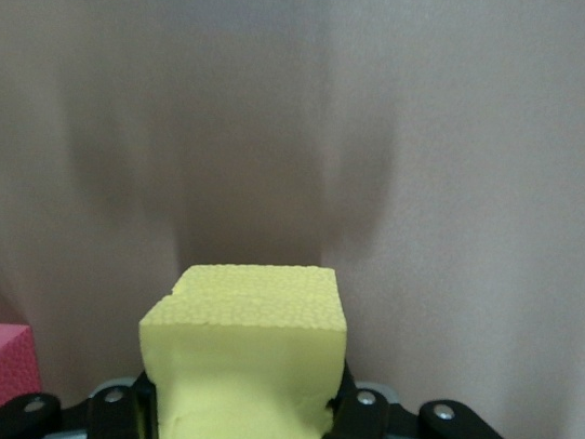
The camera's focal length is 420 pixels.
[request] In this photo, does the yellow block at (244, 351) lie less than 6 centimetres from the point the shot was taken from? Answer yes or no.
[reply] No
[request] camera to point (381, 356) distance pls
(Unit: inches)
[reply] 8.2 inches
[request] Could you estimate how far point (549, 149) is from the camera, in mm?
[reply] 177 millimetres
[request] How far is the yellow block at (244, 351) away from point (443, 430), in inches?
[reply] 2.1 inches
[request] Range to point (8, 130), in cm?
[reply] 19.3 centimetres
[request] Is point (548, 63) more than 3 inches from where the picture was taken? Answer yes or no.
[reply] Yes
